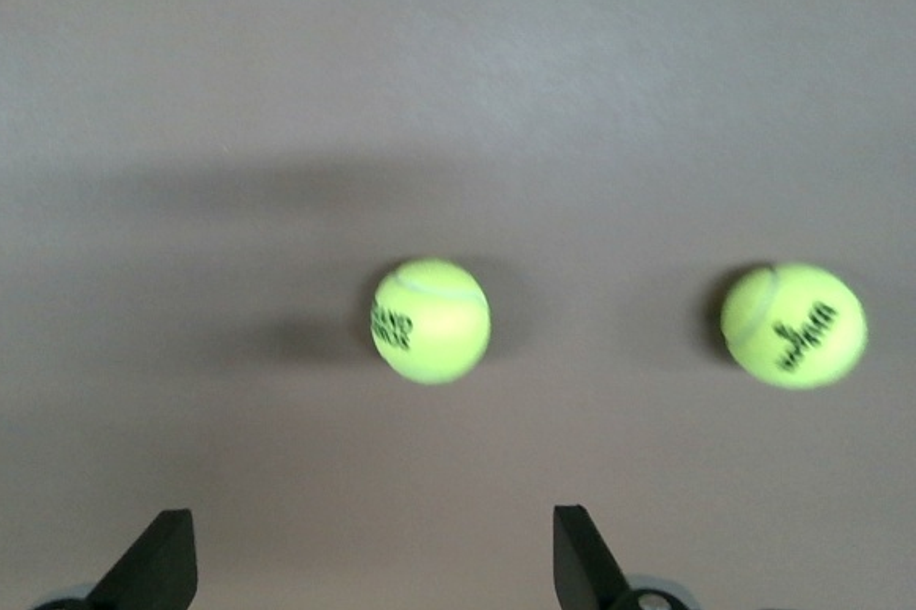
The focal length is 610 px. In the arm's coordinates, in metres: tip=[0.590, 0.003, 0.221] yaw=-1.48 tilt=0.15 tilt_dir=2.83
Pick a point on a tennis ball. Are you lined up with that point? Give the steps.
Tennis ball: at (431, 306)
Going straight down, the gripper lands at: (409, 333)
Error right in the image ~ 0.011 m
Error up in the image ~ 0.014 m
Image right, in the arm's axes = (cos(yaw), sin(yaw)) = (cos(-1.48), sin(-1.48)) = (0.091, -0.996)
Image up, in the arm's axes = (-sin(yaw), cos(yaw)) = (0.996, 0.091)
Move = error right * image right + error up * image up = 0.011 * (0.091, -0.996) + 0.014 * (0.996, 0.091) = (0.015, -0.010) m
New position = tip + move = (0.590, 0.003) + (0.015, -0.010) = (0.605, -0.007) m
Distance to move = sqrt(0.015**2 + (-0.010)**2) = 0.018 m
Lined up (within 0.02 m)? 0.018 < 0.02, so yes
